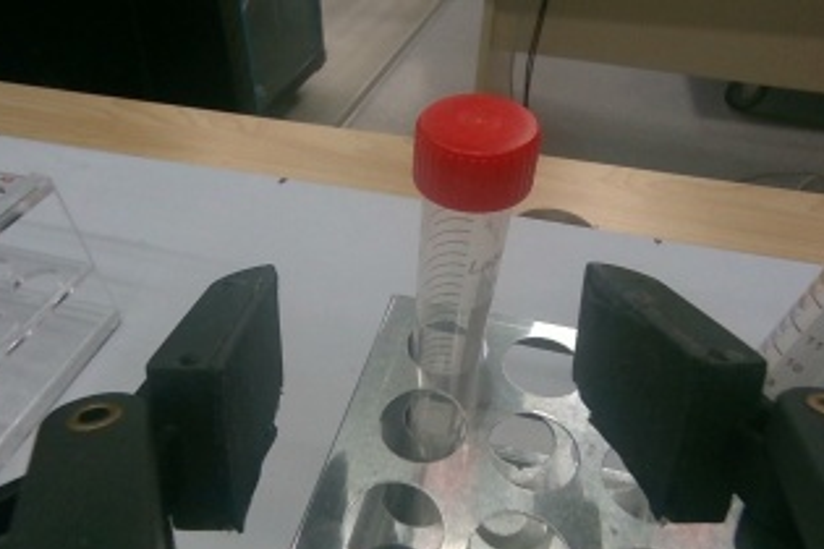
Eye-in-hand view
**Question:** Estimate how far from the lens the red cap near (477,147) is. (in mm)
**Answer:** ~89mm

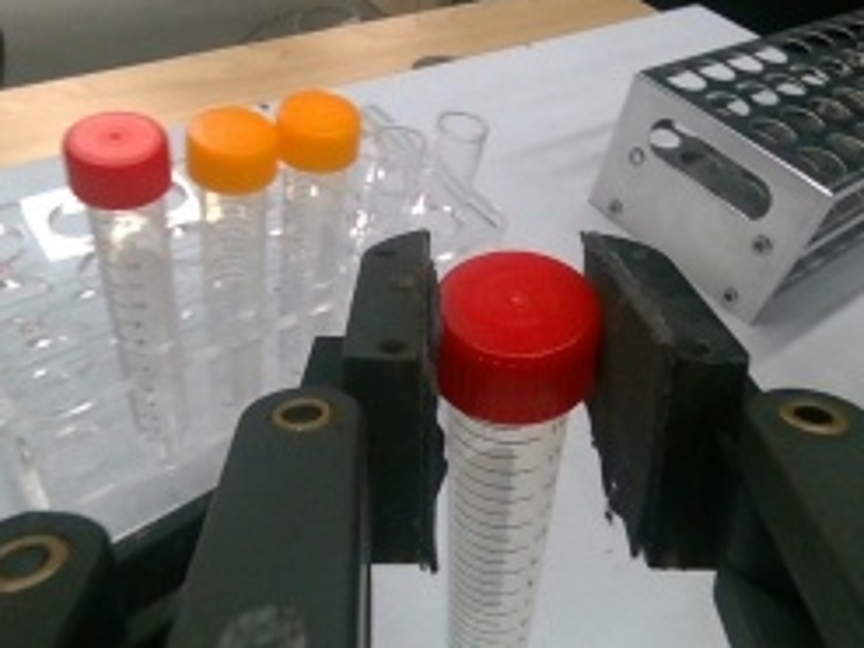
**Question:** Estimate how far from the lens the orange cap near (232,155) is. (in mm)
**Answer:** ~168mm

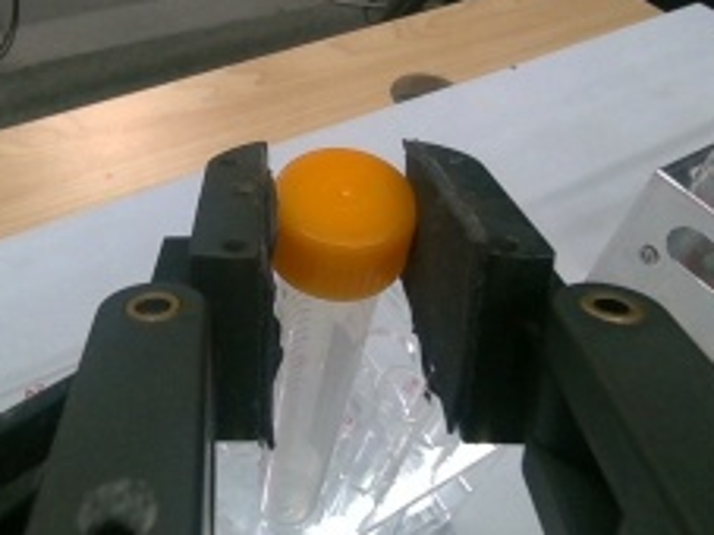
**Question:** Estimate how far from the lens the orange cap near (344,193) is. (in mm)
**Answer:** ~91mm

